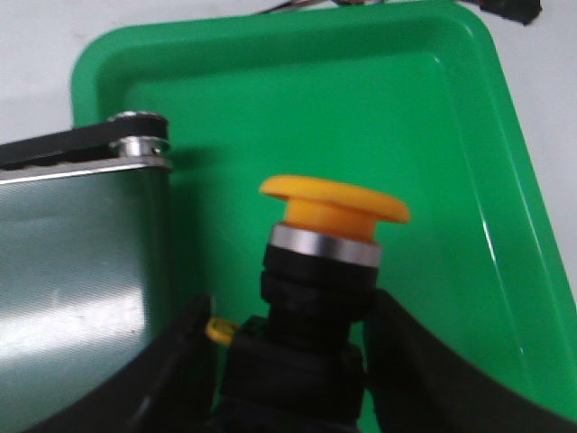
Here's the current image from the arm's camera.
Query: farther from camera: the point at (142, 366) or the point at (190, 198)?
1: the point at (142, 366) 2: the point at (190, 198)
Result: 2
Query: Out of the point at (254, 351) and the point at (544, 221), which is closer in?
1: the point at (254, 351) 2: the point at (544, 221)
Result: 1
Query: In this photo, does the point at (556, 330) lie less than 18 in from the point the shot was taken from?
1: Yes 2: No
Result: 1
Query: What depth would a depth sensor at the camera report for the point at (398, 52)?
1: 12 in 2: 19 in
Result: 1
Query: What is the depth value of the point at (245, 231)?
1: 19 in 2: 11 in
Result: 2
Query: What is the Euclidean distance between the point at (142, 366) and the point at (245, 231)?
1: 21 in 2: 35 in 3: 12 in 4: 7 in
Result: 4
